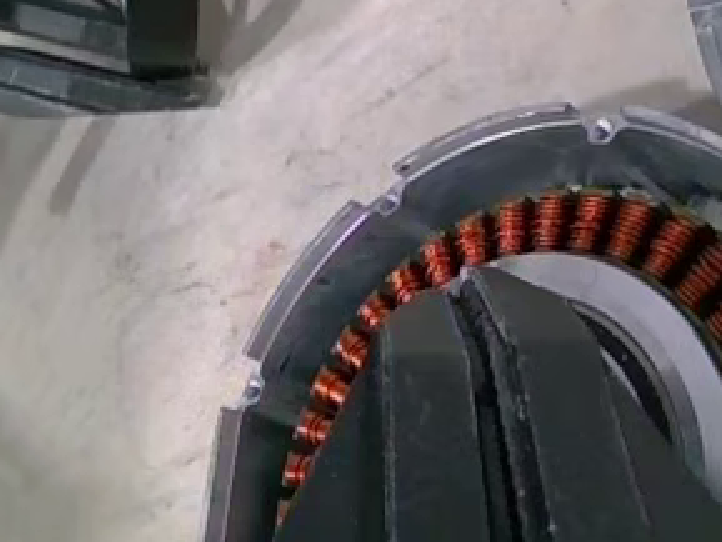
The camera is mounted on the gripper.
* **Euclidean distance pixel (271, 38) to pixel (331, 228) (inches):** 3.4
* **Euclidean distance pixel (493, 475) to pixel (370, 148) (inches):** 4.7
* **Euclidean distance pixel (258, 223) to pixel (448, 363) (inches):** 4.9
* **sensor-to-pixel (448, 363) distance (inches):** 3.1
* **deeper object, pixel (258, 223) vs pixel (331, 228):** pixel (258, 223)
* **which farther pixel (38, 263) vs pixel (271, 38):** pixel (38, 263)
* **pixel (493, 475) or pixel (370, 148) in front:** pixel (493, 475)
